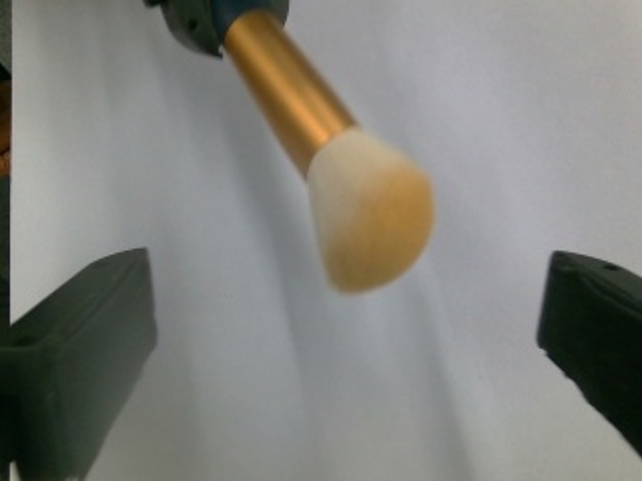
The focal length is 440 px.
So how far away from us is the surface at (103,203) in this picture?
Around 179 mm
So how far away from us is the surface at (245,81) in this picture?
Around 114 mm
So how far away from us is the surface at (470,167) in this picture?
Around 175 mm
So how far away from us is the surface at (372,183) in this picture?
Around 94 mm
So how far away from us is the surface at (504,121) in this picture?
Around 178 mm
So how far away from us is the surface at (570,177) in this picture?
Around 171 mm
